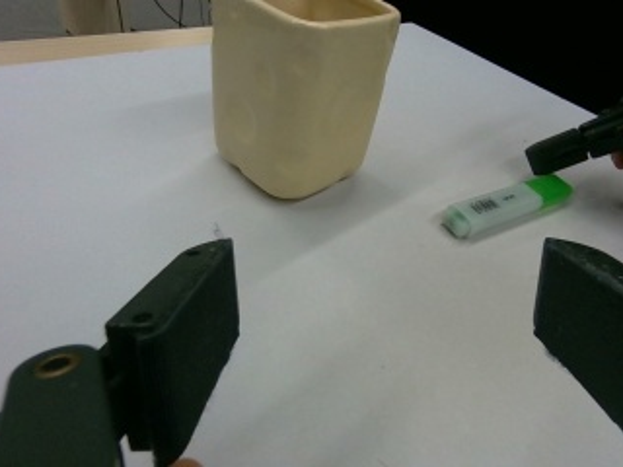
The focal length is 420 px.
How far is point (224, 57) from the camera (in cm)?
23.1
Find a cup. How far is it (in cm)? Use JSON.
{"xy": [298, 92], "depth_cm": 21.2}
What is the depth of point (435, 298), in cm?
23.8
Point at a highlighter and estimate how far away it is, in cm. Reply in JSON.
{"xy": [507, 205], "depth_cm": 29.5}
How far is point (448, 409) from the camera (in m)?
0.190
